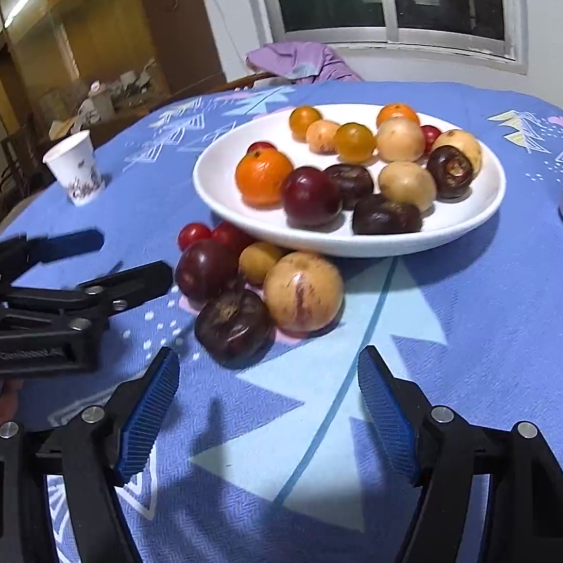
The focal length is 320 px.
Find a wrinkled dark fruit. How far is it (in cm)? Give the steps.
Position in the image: (235, 324)
Opposite edges: (205, 349), (262, 302)
Size in the image = √((262 - 205)² + (349 - 302)²) = 74 px
Real size ≈ 3.9 cm
Distance from the camera = focal length × real size / size in the image = 320 × 3.9 / 74 = 16.9 cm
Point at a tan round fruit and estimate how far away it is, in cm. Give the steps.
Position in the image: (303, 287)
Opposite edges: (264, 292), (343, 292)
Size in the image = 343 - 264 = 79 px
Real size ≈ 4.2 cm
Distance from the camera = focal length × real size / size in the image = 320 × 4.2 / 79 = 17.0 cm
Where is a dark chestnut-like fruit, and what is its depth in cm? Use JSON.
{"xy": [449, 166], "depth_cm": 19.8}
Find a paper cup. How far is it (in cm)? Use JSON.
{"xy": [71, 161], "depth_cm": 32.7}
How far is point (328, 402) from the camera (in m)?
0.143
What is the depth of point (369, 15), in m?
1.011
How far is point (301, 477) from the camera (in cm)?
11.8
